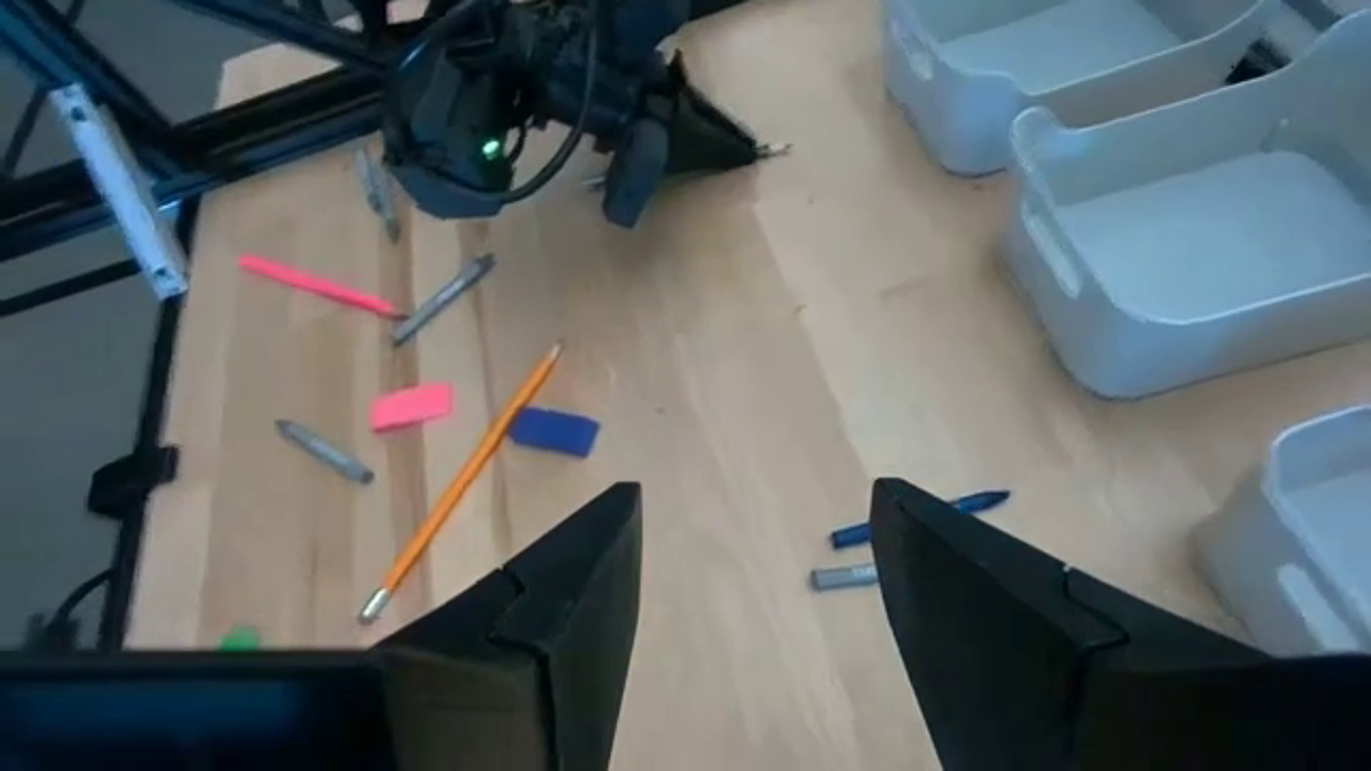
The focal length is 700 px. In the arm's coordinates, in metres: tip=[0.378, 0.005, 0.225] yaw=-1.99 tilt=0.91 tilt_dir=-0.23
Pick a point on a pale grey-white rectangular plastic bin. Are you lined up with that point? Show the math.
Pale grey-white rectangular plastic bin: at (1187, 255)
Where the gripper would land if lowered vertically: (830, 693)
Gap right in the image ≈ 0.211 m
Gap up in the image ≈ 0.214 m
Image right, in the arm's axes = (cos(yaw), sin(yaw)) = (cos(-1.99), sin(-1.99)) = (-0.407, -0.913)
Image up, in the arm's axes = (-sin(yaw), cos(yaw)) = (0.913, -0.407)
Move = gap right · image right + gap up · image up = 0.211 · (-0.407, -0.913) + 0.214 · (0.913, -0.407) = (0.110, -0.280) m
New position = tip + move = (0.378, 0.005) + (0.110, -0.280) = (0.488, -0.275) m
Distance to move = √(0.110² + (-0.280)²) = 0.301 m
Lined up (within 0.02 m)? 0.301 ≥ 0.02, so no
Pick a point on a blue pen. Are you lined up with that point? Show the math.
Blue pen: at (849, 536)
Where the gripper would land if lowered vertically: (830, 693)
Gap right in the image ≈ 0.016 m
Gap up in the image ≈ 0.070 m
Image right, in the arm's axes = (cos(yaw), sin(yaw)) = (cos(-1.99), sin(-1.99)) = (-0.407, -0.913)
Image up, in the arm's axes = (-sin(yaw), cos(yaw)) = (0.913, -0.407)
Move = gap right · image right + gap up · image up = 0.016 · (-0.407, -0.913) + 0.070 · (0.913, -0.407) = (0.057, -0.043) m
New position = tip + move = (0.378, 0.005) + (0.057, -0.043) = (0.435, -0.038) m
Distance to move = √(0.057² + (-0.043)²) = 0.071 m
Lined up (within 0.02 m)? 0.071 ≥ 0.02, so no
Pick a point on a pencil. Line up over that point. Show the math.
Pencil: at (536, 382)
Where the gripper would land if lowered vertically: (830, 693)
Gap right in the image ≈ -0.156 m
Gap up in the image ≈ 0.173 m
Image right, in the arm's axes = (cos(yaw), sin(yaw)) = (cos(-1.99), sin(-1.99)) = (-0.407, -0.913)
Image up, in the arm's axes = (-sin(yaw), cos(yaw)) = (0.913, -0.407)
Move = gap right · image right + gap up · image up = -0.156 · (-0.407, -0.913) + 0.173 · (0.913, -0.407) = (0.221, 0.072) m
New position = tip + move = (0.378, 0.005) + (0.221, 0.072) = (0.599, 0.077) m
Distance to move = √(0.221² + 0.072²) = 0.232 m
Lined up before the move (within 0.02 m)? 0.232 ≥ 0.02, so no
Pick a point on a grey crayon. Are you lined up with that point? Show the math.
Grey crayon: at (311, 442)
Where the gripper would land if lowered vertically: (830, 693)
Gap right in the image ≈ -0.299 m
Gap up in the image ≈ 0.146 m
Image right, in the arm's axes = (cos(yaw), sin(yaw)) = (cos(-1.99), sin(-1.99)) = (-0.407, -0.913)
Image up, in the arm's axes = (-sin(yaw), cos(yaw)) = (0.913, -0.407)
Move = gap right · image right + gap up · image up = -0.299 · (-0.407, -0.913) + 0.146 · (0.913, -0.407) = (0.255, 0.214) m
New position = tip + move = (0.378, 0.005) + (0.255, 0.214) = (0.633, 0.219) m
Distance to move = √(0.255² + 0.214²) = 0.333 m
Lined up (within 0.02 m)? 0.333 ≥ 0.02, so no
